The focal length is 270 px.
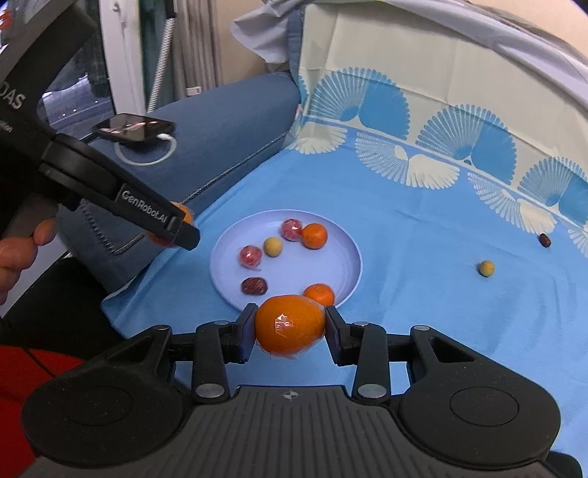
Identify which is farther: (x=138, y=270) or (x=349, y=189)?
(x=349, y=189)

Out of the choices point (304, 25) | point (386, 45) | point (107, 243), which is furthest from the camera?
point (304, 25)

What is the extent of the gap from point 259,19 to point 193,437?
857 mm

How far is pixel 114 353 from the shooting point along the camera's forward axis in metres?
0.068

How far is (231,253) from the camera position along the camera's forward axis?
38.3cm

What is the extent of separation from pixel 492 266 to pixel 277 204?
1.252 feet

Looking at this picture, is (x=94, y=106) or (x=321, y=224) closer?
(x=321, y=224)

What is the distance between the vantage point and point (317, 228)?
39.2 centimetres

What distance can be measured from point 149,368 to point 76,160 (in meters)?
0.085

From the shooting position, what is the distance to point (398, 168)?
582 mm

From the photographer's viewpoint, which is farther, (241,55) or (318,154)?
(241,55)

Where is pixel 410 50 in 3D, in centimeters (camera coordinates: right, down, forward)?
(28.4, -47.0, 49.2)

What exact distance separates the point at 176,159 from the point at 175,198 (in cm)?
6.0

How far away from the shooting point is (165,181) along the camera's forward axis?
1.203ft

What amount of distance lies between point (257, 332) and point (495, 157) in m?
0.705

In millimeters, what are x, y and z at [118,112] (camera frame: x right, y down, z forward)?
(-724, -557, 881)

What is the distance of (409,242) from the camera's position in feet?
1.363

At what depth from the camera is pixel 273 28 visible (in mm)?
606

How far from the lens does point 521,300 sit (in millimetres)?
316

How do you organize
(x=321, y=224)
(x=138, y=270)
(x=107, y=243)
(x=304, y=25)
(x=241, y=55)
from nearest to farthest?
(x=107, y=243)
(x=138, y=270)
(x=321, y=224)
(x=304, y=25)
(x=241, y=55)

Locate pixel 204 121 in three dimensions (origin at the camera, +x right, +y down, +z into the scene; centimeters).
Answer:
(-15.3, -21.8, 43.1)

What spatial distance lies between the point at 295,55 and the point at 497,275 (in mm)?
713

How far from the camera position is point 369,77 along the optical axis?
569mm
